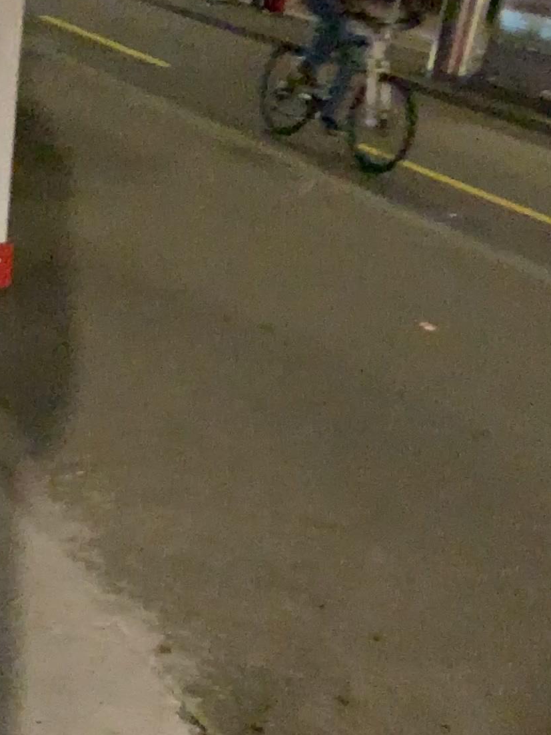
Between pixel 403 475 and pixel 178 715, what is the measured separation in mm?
1234

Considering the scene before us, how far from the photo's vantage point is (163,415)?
2.79 meters

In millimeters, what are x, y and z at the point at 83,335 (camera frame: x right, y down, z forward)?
(-591, -99, 3236)

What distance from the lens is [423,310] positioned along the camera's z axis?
433cm

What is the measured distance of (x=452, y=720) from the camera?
183cm

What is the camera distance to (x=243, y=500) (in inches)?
96.2

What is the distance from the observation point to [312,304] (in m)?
4.04

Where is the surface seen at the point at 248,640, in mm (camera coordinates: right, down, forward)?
(-50, 502, 1918)

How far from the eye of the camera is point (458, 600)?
7.30ft

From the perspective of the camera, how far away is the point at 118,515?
224 cm

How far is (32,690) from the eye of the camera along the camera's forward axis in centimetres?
165

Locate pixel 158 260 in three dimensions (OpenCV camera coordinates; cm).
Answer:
(-46, -42, 414)

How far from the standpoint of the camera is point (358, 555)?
232 centimetres
